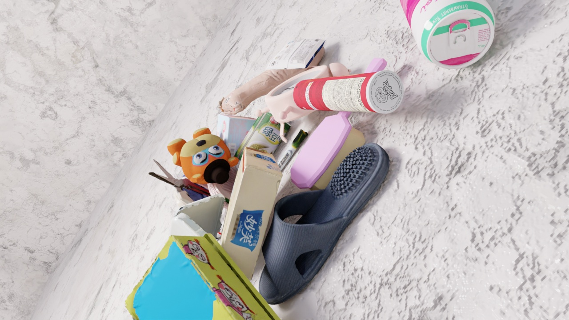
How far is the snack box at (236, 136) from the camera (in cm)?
90.3
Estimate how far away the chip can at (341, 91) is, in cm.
58.3
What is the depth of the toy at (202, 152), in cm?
81.7
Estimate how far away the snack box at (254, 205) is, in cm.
63.3
